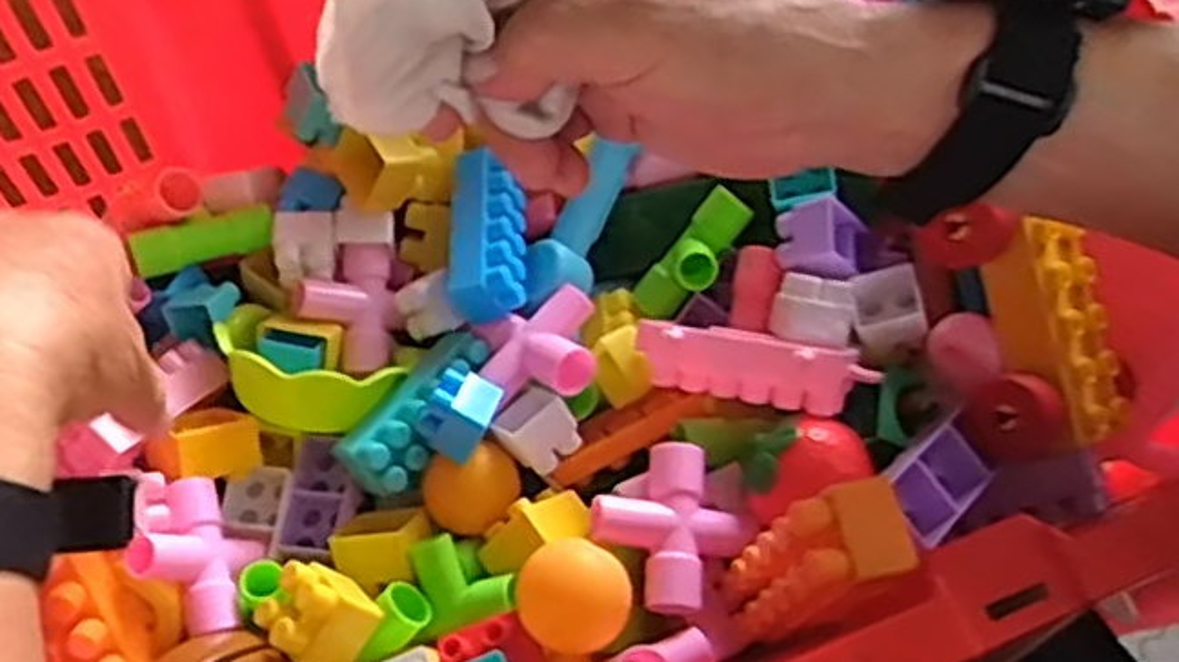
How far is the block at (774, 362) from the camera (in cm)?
38.3
